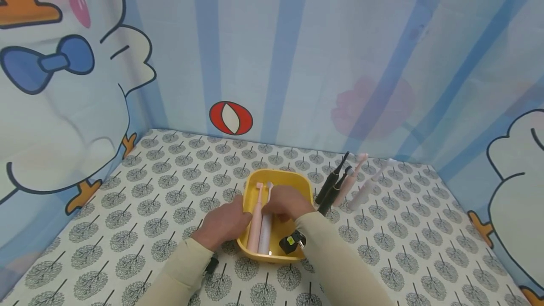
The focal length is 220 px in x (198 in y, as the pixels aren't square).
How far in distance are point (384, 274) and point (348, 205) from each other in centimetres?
18.4

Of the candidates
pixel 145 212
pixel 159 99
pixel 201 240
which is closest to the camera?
pixel 201 240

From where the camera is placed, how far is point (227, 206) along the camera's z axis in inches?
18.11

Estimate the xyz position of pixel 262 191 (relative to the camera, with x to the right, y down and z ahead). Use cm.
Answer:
(-2.8, 11.3, 58.2)

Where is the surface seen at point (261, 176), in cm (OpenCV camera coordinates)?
(-3.2, 7.3, 60.8)

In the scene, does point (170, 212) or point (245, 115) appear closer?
point (170, 212)

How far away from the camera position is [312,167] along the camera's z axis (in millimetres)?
703

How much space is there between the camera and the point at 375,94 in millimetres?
618

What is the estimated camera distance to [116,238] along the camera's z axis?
1.492 feet

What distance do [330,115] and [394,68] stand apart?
210 millimetres

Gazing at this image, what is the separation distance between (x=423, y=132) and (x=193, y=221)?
0.730 meters

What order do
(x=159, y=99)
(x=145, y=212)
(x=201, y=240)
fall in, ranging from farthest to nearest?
1. (x=159, y=99)
2. (x=145, y=212)
3. (x=201, y=240)

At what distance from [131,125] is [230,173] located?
32.8cm

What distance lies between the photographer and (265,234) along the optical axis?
1.598 feet

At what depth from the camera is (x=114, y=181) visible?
0.559 metres

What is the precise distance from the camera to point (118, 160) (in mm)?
595

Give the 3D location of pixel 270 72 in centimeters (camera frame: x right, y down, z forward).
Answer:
(-0.6, -23.6, 58.4)

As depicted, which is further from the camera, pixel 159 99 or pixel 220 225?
pixel 159 99

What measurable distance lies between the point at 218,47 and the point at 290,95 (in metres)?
0.230

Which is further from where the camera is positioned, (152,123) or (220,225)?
(152,123)

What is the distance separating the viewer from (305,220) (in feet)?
1.273

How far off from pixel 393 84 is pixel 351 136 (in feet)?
0.675

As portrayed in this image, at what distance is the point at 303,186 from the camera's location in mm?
577
